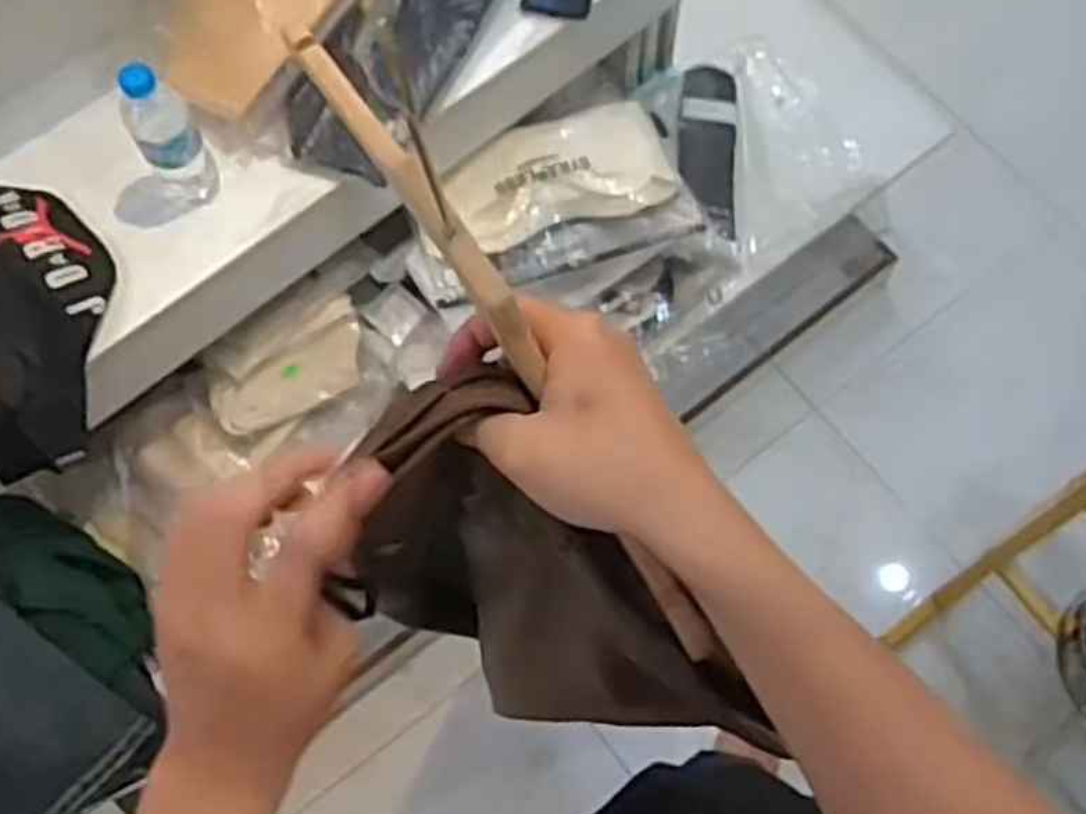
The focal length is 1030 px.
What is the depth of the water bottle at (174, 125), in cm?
100.6
